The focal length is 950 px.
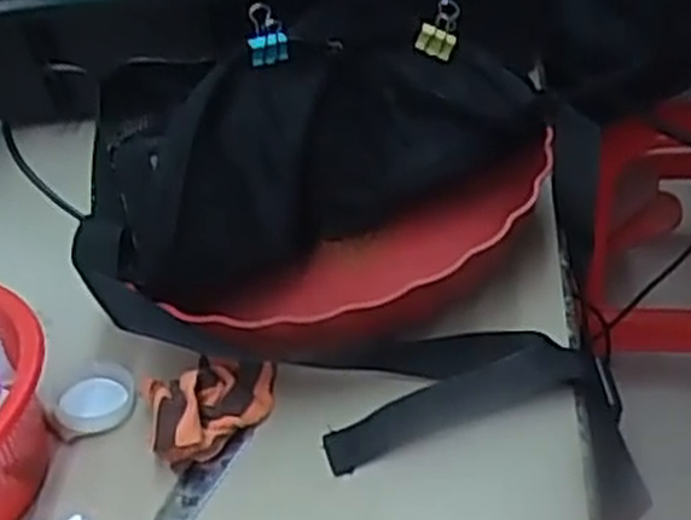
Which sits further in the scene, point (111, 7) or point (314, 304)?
point (111, 7)

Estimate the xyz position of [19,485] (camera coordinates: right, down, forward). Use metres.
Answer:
(-0.150, 0.104, 0.429)

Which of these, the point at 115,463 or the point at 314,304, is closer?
the point at 115,463

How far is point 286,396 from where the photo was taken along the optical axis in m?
0.468

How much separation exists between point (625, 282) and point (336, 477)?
101.9cm

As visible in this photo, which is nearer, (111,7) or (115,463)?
(115,463)

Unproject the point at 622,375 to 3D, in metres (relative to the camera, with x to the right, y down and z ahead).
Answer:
(0.374, 0.156, 1.266)

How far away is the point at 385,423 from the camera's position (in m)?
0.438

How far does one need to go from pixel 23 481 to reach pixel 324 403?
0.145 meters

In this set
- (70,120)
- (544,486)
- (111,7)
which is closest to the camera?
(544,486)

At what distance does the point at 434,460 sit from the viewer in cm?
41.9

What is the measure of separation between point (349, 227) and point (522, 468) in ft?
0.626

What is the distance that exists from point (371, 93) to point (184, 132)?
0.351 feet

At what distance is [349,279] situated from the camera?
1.746ft

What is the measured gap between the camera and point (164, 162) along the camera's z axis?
47.1cm

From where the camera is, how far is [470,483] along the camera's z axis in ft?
1.332

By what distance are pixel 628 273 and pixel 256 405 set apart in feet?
3.325

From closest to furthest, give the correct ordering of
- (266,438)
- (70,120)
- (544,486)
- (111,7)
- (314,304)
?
(544,486)
(266,438)
(314,304)
(111,7)
(70,120)

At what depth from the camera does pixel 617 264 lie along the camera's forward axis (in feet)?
4.470

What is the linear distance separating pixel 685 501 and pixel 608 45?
0.725 m

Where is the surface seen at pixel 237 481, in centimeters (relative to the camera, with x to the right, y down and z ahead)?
(-5.0, 10.3, 43.2)

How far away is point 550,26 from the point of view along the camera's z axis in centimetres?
94.2

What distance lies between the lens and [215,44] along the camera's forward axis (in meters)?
0.627
